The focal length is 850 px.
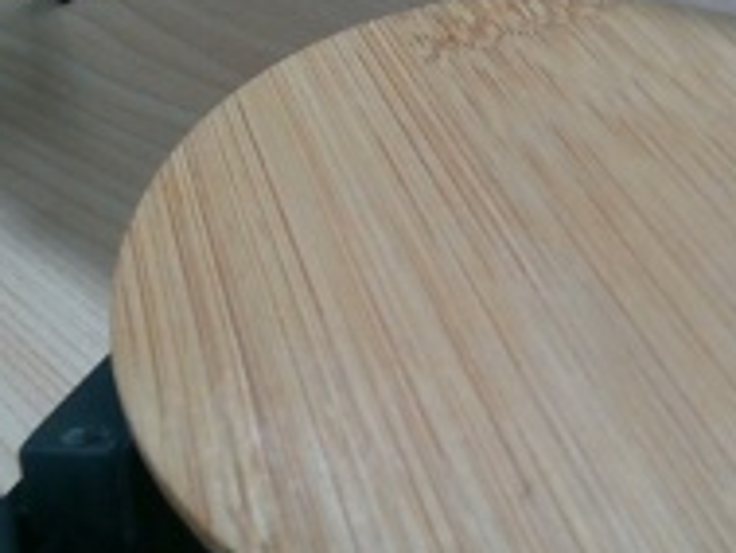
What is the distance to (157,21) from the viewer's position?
268 millimetres

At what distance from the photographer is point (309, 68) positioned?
0.07 meters

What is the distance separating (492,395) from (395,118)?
2.7 cm

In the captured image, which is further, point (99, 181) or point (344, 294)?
point (99, 181)

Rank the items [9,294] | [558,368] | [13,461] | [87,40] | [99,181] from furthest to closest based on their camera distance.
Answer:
1. [87,40]
2. [99,181]
3. [9,294]
4. [13,461]
5. [558,368]

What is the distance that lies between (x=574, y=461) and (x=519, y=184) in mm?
23

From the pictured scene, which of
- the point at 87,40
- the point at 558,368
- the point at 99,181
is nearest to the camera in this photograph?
the point at 558,368

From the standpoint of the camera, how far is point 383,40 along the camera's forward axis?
0.245 ft

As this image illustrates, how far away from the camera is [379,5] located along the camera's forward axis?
25.8 cm

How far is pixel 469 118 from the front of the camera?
6.7 centimetres

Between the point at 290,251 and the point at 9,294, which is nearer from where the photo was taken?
the point at 290,251

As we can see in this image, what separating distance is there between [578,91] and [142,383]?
40 mm

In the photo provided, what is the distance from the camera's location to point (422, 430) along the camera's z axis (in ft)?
0.16

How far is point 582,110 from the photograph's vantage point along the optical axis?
0.215 ft

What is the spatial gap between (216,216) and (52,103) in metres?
0.20

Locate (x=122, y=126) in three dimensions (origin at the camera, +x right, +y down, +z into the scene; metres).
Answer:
(-0.063, -0.039, 0.231)

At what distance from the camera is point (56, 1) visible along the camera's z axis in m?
0.28

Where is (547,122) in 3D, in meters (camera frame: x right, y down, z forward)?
(0.014, -0.012, 0.065)

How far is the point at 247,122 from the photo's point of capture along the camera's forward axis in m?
0.07

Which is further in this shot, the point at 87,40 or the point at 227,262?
the point at 87,40

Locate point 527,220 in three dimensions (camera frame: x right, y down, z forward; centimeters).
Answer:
(1.1, -0.4, 5.9)

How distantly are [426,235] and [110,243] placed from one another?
153 millimetres
